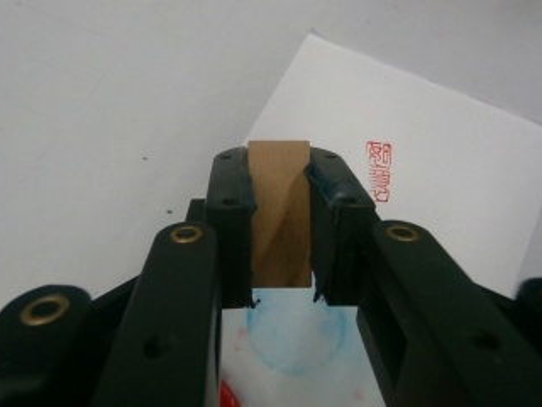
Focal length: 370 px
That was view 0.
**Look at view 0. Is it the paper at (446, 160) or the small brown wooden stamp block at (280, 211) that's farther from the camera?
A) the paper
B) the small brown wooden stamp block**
A

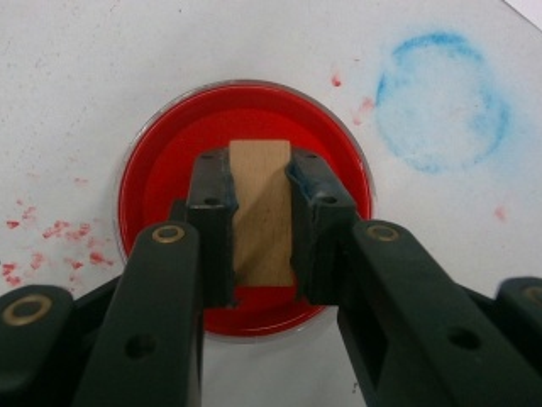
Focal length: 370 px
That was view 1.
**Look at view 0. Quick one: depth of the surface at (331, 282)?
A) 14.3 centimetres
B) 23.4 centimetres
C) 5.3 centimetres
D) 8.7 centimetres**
D

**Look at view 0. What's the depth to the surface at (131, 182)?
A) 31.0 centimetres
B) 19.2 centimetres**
B

